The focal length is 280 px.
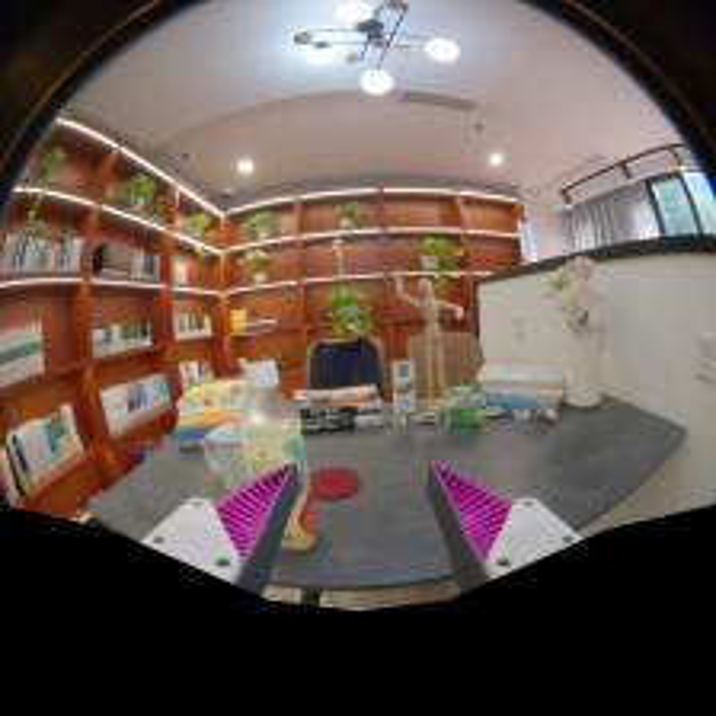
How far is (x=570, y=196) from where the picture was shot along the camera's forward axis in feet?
6.322

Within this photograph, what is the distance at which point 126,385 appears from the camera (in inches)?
47.84

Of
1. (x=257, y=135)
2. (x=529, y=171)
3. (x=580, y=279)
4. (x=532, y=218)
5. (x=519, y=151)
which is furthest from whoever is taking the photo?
(x=532, y=218)

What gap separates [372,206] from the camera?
2556mm

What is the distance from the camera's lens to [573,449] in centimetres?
37.3

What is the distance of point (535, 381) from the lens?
57.6 cm

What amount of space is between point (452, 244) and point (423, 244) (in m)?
0.457

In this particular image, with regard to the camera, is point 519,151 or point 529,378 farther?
point 519,151

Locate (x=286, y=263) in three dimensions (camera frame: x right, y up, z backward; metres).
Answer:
(-0.733, 0.923, -2.611)

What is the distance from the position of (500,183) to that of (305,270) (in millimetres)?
2381

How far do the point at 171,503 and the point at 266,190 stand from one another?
2864 millimetres

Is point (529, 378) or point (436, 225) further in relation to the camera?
point (436, 225)

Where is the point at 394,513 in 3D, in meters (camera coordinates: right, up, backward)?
(0.045, -0.202, -0.318)

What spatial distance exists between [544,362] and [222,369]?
2708mm

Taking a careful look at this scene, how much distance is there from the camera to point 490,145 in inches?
65.97

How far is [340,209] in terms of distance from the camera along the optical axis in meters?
2.409

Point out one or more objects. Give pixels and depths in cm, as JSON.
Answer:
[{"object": "red disc", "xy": [337, 484], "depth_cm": 39.4}, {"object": "white vase", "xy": [580, 359], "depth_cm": 53.2}, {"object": "grey table", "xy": [385, 513], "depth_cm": 32.1}, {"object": "pale cup", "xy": [228, 461], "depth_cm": 35.0}]

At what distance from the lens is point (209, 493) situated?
1.157 ft
